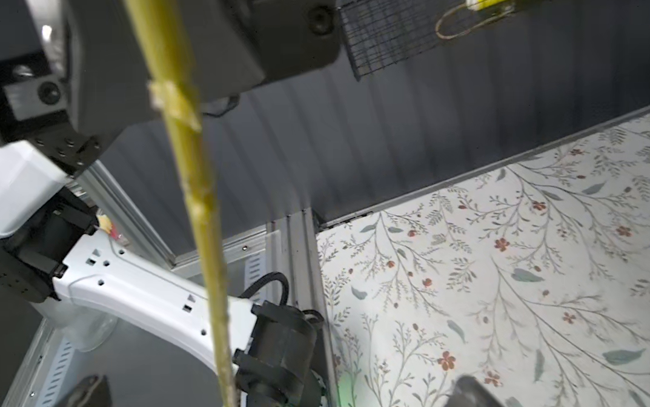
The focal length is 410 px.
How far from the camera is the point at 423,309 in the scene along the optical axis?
1.764ft

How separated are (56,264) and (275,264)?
0.354m

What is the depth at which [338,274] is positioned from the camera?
620mm

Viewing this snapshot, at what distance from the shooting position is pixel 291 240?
2.300 feet

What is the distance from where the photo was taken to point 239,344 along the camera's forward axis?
15.83 inches

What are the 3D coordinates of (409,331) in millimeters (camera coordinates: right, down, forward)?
(99, 143, 525)

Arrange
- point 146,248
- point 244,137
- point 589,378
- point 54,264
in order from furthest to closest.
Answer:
1. point 146,248
2. point 244,137
3. point 589,378
4. point 54,264

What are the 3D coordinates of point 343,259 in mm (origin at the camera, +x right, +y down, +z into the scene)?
(25, 77, 635)

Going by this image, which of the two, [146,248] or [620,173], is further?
[146,248]

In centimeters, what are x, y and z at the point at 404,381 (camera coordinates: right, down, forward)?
(8.6, 18.4, 48.7)

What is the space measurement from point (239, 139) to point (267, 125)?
0.051 meters

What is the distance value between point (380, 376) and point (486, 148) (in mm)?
401

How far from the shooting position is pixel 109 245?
0.399m

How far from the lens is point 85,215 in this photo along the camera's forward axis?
0.393 metres

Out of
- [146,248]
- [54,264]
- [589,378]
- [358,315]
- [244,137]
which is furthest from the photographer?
[146,248]

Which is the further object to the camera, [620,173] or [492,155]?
[492,155]

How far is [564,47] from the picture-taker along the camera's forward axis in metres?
0.624

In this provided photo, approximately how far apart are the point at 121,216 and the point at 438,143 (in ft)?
1.788

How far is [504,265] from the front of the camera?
0.538 m

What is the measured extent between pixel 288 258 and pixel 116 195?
30.4cm

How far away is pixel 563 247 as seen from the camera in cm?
52.8
